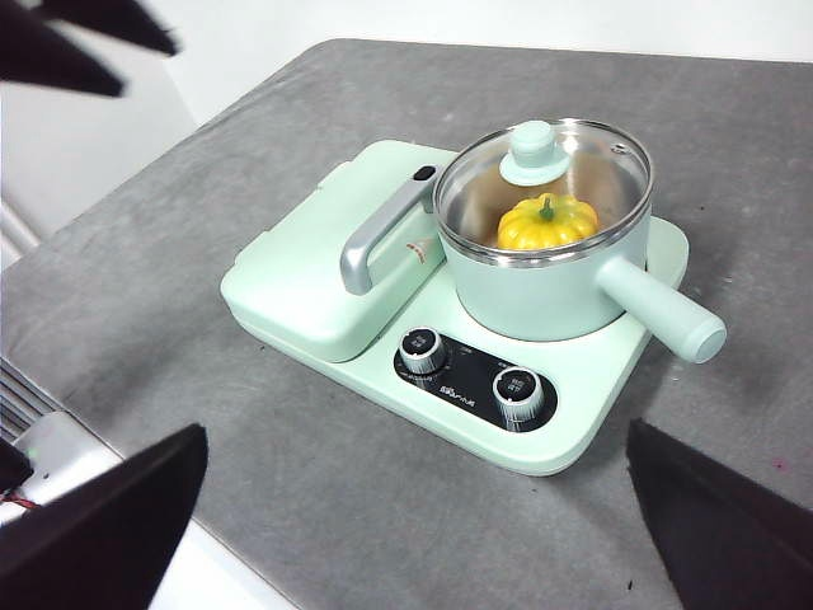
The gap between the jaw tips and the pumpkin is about 34.8 cm.
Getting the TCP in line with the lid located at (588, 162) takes 13.1 cm right and 1.4 cm up.
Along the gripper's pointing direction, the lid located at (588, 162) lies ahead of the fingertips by 34.2 cm.
